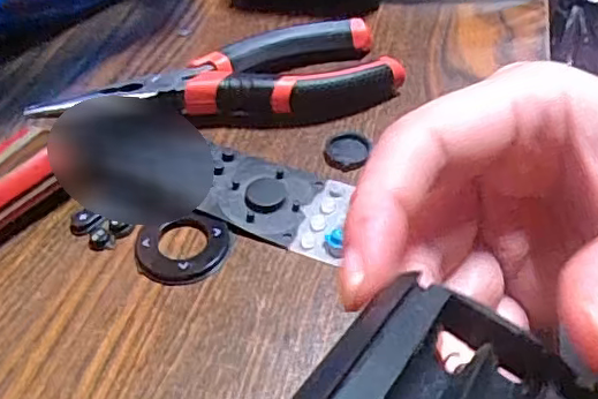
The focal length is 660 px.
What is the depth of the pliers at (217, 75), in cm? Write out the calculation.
Edges: (47, 118), (388, 58)
Physical size parallel to the image plane ≈ 15.2 cm
Apparent size = √((388 - 47)² + (118 - 58)²) = 346 px
Depth = focal length × physical size / apparent size = 660 × 15.2 / 346 = 29.0 cm
